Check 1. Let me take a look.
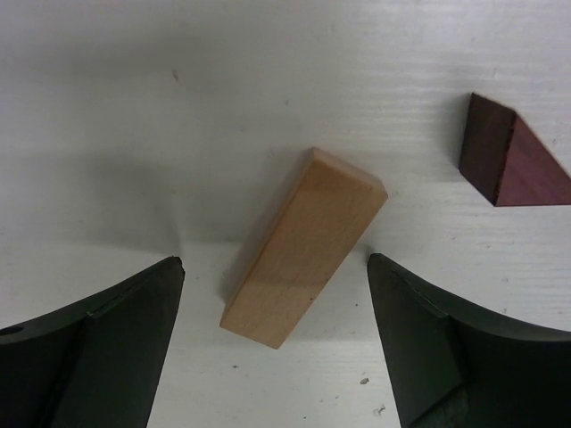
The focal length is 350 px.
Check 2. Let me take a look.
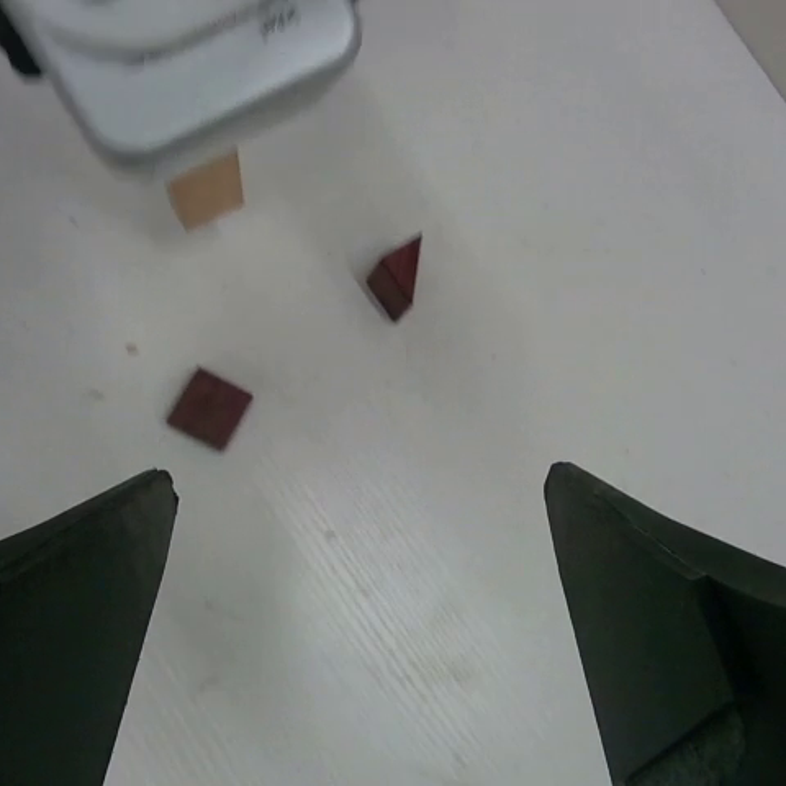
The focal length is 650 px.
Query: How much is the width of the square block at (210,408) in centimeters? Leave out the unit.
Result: 2.9
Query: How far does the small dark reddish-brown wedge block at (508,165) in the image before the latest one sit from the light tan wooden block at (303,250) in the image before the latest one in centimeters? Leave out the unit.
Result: 7.3
